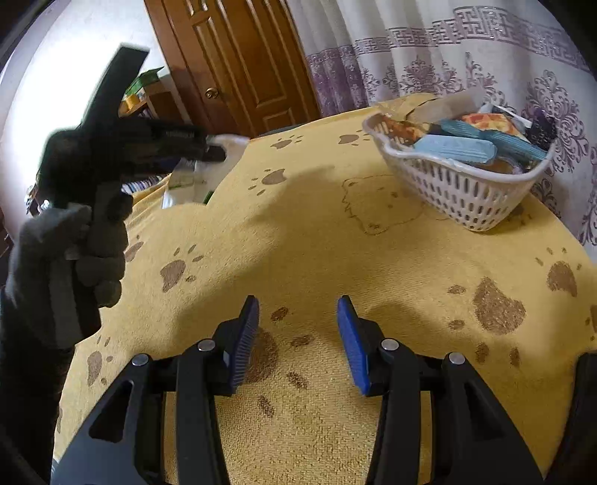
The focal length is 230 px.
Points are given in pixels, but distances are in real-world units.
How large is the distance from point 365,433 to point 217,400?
9.2 centimetres

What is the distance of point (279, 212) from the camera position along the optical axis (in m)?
0.242

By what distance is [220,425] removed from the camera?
10.3 centimetres

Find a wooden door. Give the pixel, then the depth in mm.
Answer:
(243, 67), 991 mm

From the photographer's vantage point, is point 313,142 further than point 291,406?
Yes

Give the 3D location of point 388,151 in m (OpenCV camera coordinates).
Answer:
(0.060, -0.060, 0.132)

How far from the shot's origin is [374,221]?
19.0 centimetres

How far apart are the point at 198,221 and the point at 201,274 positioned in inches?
4.20

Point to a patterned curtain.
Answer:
(448,67)

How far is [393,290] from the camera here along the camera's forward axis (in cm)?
13.9

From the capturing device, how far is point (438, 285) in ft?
0.422

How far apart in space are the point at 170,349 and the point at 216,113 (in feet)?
4.597

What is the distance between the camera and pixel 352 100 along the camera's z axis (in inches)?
31.48

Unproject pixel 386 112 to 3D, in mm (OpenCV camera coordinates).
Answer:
(85, -124, 178)

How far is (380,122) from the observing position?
19.2cm

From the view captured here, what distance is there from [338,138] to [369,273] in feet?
0.923

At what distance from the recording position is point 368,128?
0.169m

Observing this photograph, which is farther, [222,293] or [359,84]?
[359,84]

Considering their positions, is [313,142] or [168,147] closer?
[168,147]

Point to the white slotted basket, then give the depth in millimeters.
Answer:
[466, 187], 107 millimeters
